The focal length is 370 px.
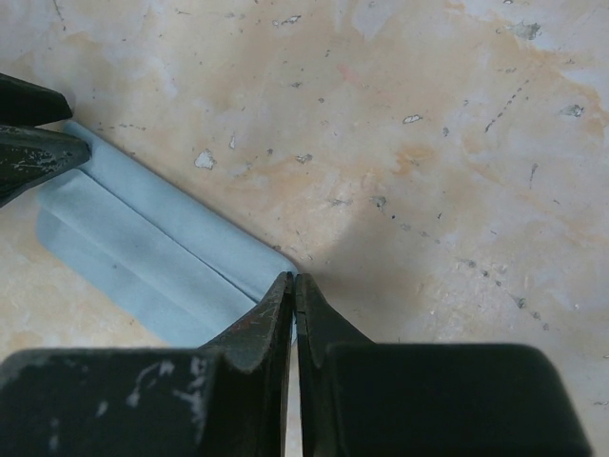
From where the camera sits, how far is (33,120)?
0.526 ft

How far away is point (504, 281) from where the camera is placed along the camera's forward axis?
13.4cm

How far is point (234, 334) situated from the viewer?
86 mm

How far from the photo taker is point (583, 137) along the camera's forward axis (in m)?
0.124

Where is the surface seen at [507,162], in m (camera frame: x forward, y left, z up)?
(0.130, -0.072, 0.024)

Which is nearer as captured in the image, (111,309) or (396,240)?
(396,240)

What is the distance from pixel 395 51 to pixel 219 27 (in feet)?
0.236

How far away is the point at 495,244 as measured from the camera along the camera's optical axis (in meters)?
0.134

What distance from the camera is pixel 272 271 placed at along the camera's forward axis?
0.502 ft

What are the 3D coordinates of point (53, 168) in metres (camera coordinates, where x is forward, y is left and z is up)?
(0.156, 0.106, 0.026)

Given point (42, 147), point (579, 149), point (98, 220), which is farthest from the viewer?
point (98, 220)

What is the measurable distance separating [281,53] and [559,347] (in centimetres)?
15.1

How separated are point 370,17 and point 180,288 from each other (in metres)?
0.133

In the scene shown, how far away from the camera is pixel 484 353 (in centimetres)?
3.5

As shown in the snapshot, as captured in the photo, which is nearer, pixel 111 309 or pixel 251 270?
pixel 251 270

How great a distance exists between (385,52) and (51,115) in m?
0.146

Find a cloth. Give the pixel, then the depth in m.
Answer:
(143, 244), 0.166 m

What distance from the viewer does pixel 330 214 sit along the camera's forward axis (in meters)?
0.147
